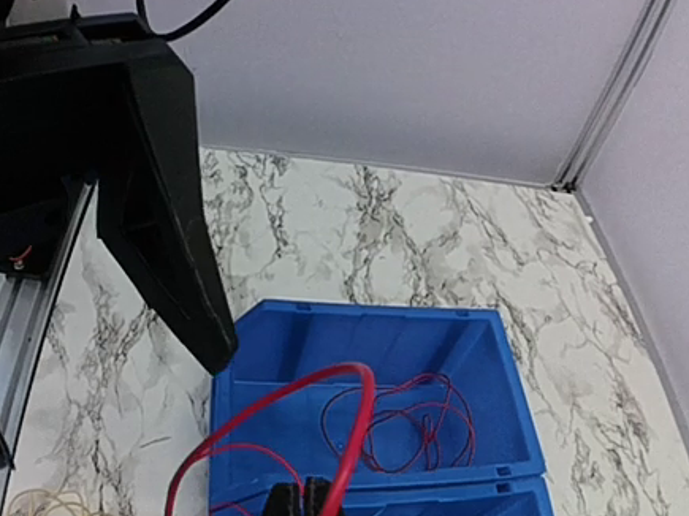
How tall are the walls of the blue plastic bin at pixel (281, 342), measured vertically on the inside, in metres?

About 0.112 meters

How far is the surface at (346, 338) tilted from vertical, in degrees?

About 2 degrees

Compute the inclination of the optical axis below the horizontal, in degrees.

About 46 degrees

